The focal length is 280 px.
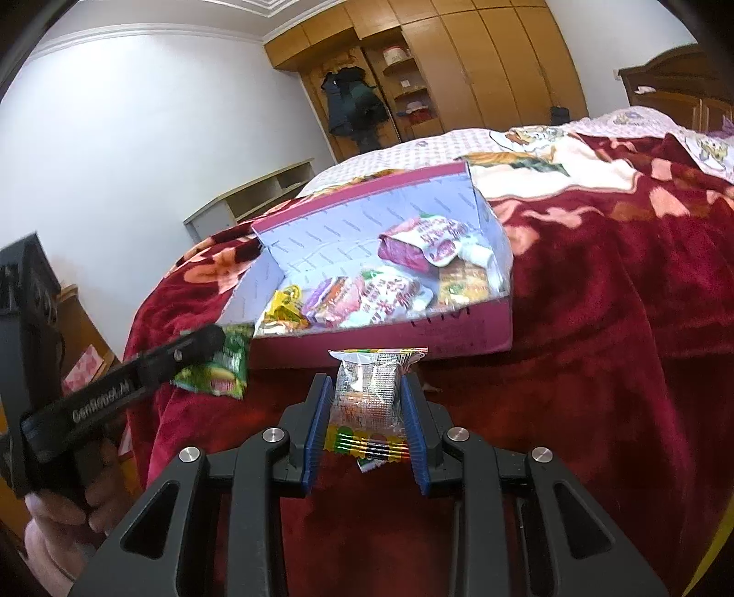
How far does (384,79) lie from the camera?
97.41 inches

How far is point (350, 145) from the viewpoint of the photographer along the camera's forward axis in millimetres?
3164

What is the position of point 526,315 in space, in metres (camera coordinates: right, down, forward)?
(0.122, 0.005, 0.194)

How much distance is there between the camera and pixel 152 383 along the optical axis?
101 mm

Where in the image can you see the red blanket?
[620,322]

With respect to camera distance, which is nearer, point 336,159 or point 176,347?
point 176,347

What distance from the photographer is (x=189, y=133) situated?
139.7 cm

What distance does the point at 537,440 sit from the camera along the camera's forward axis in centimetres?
12.0

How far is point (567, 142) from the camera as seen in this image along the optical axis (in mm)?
493

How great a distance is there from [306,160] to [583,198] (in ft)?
7.328

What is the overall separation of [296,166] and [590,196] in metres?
2.104

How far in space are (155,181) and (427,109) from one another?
264.0 cm

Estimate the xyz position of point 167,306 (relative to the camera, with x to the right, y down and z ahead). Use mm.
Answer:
(-347, -4, 399)

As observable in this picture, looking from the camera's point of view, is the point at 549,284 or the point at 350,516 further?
the point at 549,284

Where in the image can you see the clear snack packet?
(367, 391)

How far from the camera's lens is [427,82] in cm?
204.1

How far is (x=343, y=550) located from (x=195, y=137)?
7.388 feet

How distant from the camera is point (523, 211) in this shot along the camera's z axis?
0.921 ft

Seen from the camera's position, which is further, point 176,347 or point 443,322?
point 443,322
